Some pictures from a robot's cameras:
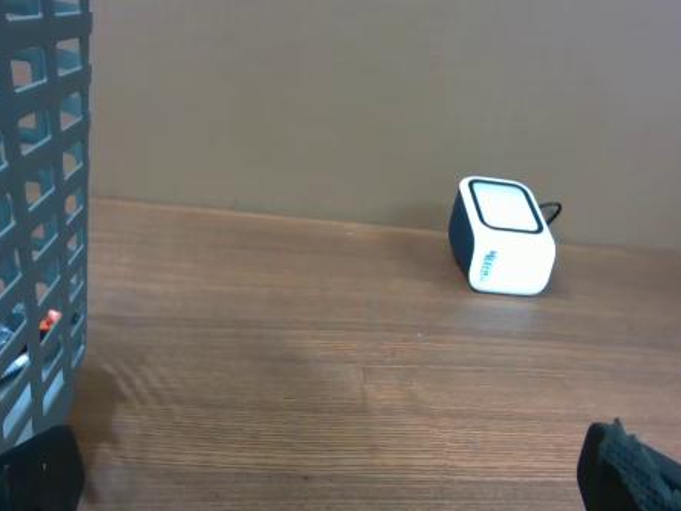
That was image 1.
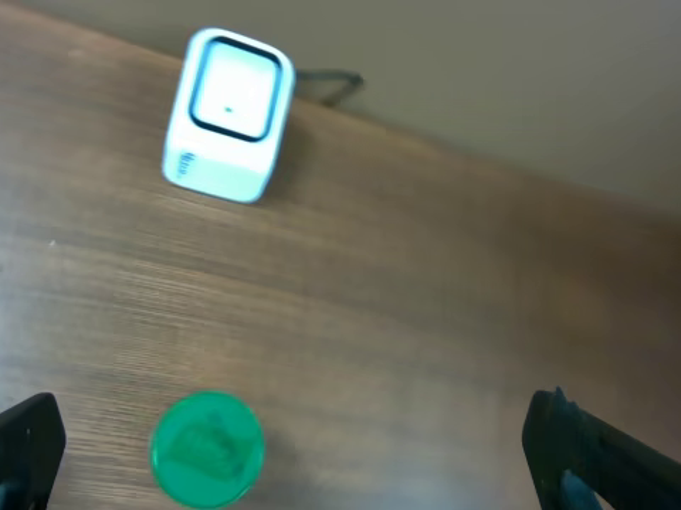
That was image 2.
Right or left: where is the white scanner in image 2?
Left

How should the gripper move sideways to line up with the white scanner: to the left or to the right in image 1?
Right

